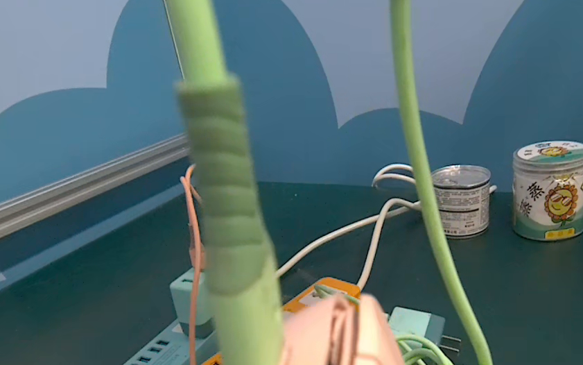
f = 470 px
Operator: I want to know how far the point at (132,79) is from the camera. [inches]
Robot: 31.5 in
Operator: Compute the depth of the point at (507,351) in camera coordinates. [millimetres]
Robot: 328 mm
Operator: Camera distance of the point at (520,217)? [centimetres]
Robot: 49.4 cm
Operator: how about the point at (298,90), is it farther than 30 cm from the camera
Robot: Yes
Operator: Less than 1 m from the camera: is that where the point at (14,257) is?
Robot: Yes
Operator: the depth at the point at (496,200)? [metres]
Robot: 0.596 m
